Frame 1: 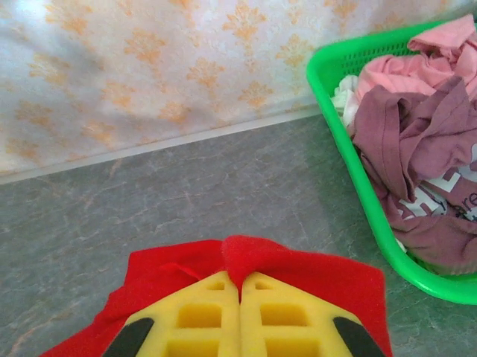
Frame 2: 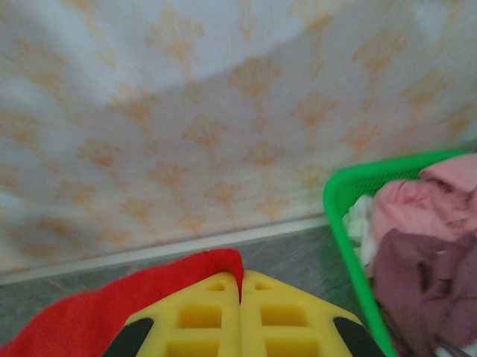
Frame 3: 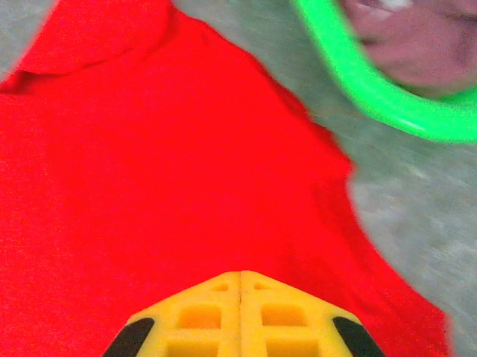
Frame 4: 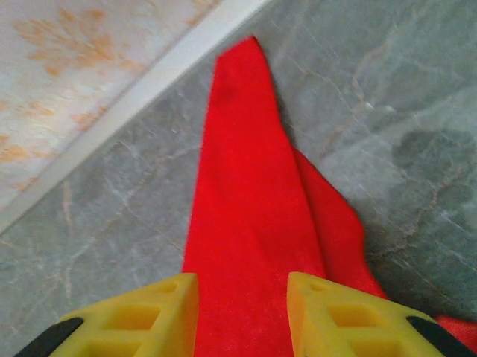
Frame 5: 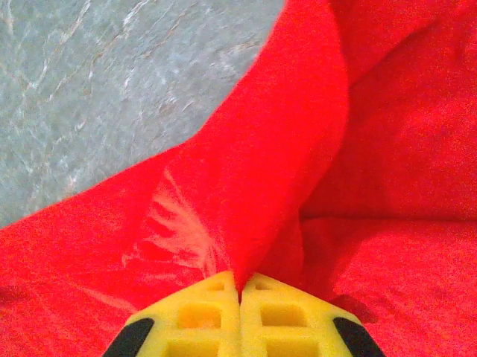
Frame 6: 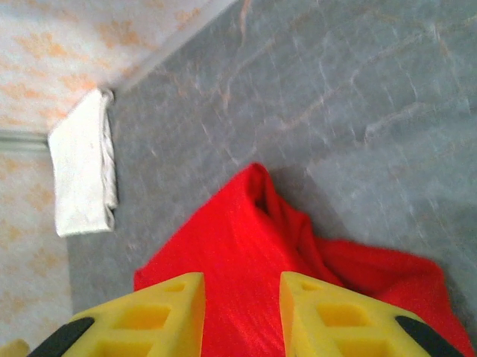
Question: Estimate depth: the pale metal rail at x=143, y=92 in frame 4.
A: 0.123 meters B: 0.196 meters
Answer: B

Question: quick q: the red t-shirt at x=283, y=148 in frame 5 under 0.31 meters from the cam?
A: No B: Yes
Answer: B

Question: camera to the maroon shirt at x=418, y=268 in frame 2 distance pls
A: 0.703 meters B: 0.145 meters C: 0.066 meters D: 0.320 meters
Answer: D

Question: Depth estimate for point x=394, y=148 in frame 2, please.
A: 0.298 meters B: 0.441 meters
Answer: B

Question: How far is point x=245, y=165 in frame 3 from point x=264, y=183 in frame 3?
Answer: 0.021 meters

